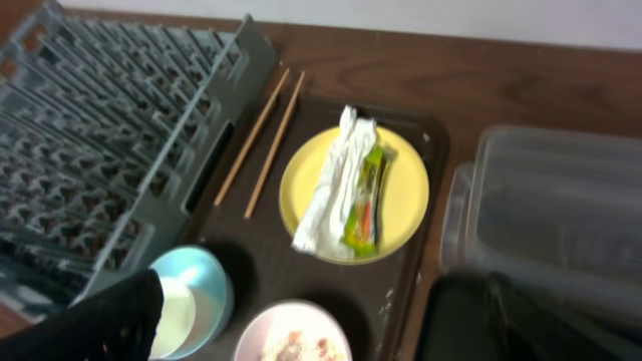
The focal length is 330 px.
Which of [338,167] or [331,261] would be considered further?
[338,167]

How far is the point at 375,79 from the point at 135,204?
36.8cm

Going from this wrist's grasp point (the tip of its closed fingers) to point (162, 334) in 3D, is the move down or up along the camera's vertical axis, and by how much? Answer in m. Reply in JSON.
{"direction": "down", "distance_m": 0.115}

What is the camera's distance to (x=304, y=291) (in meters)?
0.386

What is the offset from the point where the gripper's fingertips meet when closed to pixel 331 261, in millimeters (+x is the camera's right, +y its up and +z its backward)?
(16, -63, -294)

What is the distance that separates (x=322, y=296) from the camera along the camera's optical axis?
0.379m

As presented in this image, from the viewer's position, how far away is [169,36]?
57.2 cm

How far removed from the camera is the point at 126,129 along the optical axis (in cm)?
55.7

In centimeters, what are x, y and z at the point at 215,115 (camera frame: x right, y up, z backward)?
(-14.5, 8.9, -46.0)

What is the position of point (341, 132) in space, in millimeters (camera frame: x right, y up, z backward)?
(32, 62, -441)

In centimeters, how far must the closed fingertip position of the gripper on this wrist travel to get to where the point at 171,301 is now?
28.6

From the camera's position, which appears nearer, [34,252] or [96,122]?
[34,252]

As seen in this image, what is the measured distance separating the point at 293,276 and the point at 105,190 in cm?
33.1

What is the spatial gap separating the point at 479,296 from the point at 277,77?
42.8cm

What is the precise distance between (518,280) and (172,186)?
408mm

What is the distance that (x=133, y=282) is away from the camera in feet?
0.279

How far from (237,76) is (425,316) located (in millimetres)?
404

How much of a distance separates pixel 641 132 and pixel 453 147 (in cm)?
20.5

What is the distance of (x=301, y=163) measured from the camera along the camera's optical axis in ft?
1.463

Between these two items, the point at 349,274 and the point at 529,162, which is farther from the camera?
the point at 349,274

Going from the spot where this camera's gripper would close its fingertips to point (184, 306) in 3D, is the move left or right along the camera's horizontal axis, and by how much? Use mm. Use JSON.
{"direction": "left", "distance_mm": 133}

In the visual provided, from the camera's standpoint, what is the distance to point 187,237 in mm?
444

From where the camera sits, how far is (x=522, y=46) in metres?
0.459

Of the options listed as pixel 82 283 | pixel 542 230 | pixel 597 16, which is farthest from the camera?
pixel 82 283

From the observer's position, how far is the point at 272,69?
551 millimetres

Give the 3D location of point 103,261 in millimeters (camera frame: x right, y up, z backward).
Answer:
(-234, -90, -353)

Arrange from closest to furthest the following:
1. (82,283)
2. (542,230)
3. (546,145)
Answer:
1. (546,145)
2. (542,230)
3. (82,283)
